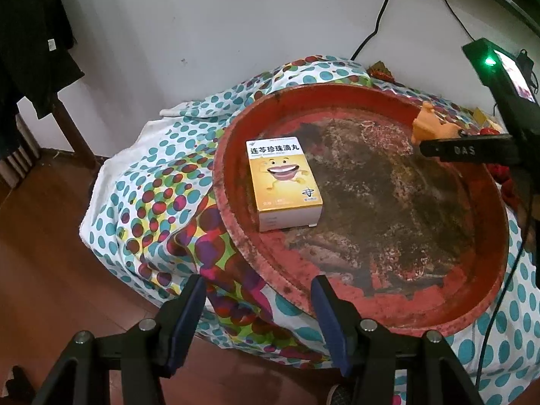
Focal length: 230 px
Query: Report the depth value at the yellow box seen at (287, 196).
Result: ~17.6 centimeters
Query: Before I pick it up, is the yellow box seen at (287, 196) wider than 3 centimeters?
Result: yes
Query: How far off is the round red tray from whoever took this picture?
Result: ~17.8 centimeters
